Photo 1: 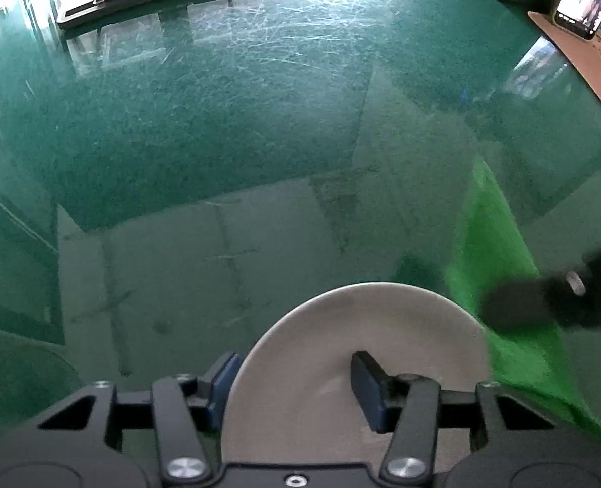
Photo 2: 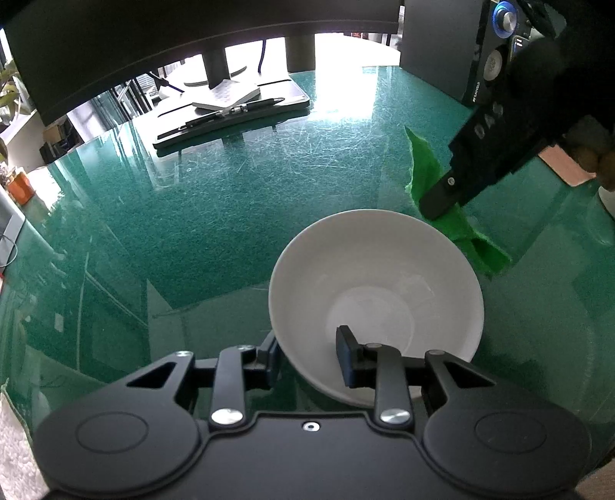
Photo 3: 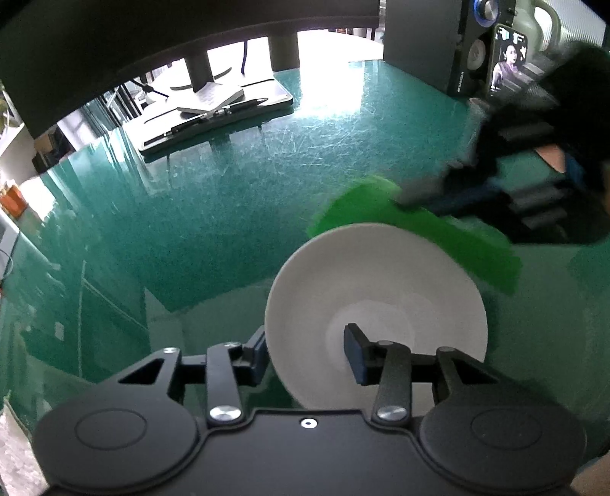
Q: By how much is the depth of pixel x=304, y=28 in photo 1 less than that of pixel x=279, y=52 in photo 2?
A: 392 mm
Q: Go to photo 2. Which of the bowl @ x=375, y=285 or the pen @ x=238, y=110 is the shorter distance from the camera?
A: the bowl
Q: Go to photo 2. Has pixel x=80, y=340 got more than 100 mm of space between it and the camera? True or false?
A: true
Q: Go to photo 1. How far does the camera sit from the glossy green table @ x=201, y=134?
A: 220 mm
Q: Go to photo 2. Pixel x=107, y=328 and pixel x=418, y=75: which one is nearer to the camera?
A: pixel x=107, y=328
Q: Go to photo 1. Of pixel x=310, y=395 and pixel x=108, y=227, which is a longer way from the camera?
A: pixel x=108, y=227
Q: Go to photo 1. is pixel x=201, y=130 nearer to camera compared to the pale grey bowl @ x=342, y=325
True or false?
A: false
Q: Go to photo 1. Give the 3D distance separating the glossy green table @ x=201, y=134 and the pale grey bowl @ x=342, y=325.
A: 151 mm
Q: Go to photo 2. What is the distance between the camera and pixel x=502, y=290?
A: 191 mm
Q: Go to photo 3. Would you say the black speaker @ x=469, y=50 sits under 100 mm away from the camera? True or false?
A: false
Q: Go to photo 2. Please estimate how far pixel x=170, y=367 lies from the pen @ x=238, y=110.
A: 345 mm
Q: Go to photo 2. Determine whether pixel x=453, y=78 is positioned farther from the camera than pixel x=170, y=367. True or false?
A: true
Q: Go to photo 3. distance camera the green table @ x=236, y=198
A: 252 mm
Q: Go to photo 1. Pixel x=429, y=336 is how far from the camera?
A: 136 mm
